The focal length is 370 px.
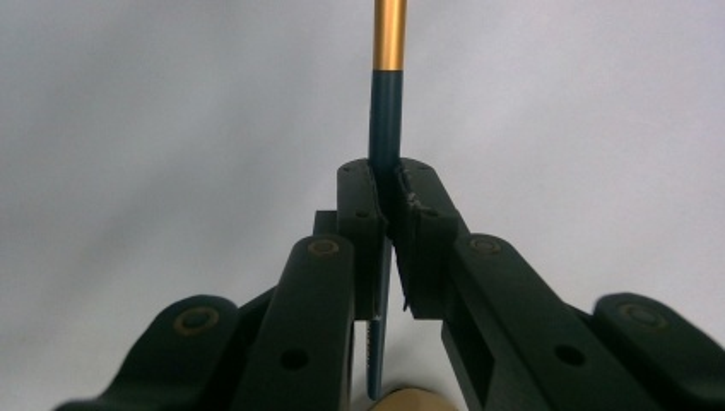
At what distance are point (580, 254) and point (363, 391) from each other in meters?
0.135

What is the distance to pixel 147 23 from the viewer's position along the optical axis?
12.7 centimetres

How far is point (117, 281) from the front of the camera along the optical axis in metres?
0.153

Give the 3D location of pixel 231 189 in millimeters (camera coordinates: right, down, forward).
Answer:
(-52, -7, 150)

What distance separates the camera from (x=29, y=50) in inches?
4.88

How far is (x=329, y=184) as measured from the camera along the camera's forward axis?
0.157 m

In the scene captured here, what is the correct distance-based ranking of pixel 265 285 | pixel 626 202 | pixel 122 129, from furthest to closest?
pixel 626 202, pixel 265 285, pixel 122 129

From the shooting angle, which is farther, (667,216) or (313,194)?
(667,216)

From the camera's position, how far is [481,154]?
0.164m

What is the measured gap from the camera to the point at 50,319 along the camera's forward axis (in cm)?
15.3

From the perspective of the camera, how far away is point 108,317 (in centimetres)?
15.7

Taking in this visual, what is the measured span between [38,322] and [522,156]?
21.9cm

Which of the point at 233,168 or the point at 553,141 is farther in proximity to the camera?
the point at 553,141

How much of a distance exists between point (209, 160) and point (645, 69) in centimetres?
19.3

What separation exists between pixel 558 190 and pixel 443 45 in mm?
89

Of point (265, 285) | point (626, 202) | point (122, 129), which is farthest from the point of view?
point (626, 202)

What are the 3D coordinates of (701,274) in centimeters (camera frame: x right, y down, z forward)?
(19.7, 4.0, 21.3)

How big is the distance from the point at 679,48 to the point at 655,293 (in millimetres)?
132

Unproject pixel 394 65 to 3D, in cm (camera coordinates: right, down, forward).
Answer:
(0.7, -3.1, 8.3)

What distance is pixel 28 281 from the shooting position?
147 mm

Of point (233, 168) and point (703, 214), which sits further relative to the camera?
point (703, 214)

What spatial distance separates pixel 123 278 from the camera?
0.153 m

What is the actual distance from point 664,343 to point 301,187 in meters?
0.126
